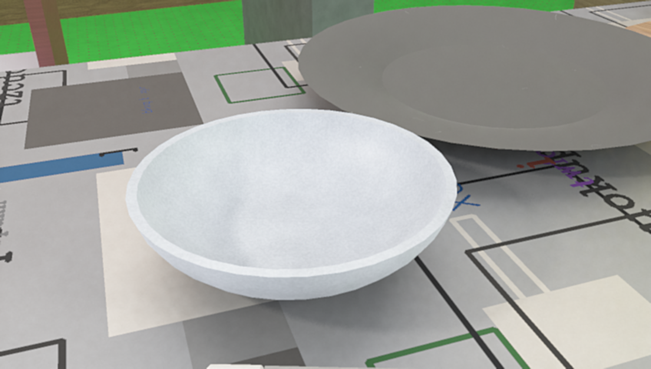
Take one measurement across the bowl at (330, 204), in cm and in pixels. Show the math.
True size ≈ 9.0 cm
Edges: (127, 204), (453, 204)
Apparent size = 453 - 127 = 326 px
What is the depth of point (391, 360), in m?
0.164
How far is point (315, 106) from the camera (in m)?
0.298
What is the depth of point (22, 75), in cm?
33.2
